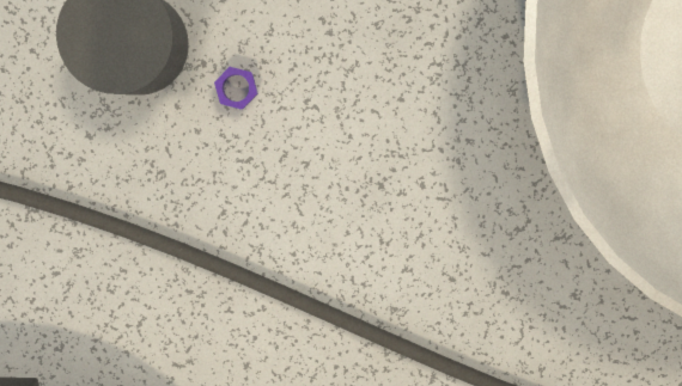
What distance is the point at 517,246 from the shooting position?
24.9 centimetres

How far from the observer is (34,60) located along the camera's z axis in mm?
230

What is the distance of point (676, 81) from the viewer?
24.0cm

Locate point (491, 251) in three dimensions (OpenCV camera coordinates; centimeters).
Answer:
(5.2, 2.0, 24.8)

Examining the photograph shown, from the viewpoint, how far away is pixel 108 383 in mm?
246

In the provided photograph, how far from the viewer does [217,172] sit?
0.783 feet

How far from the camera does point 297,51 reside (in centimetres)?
23.5

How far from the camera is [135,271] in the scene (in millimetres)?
241

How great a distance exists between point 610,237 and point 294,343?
0.111 m

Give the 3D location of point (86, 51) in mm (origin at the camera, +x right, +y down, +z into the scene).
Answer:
(-75, -42, 201)

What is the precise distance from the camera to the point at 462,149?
24.3 centimetres
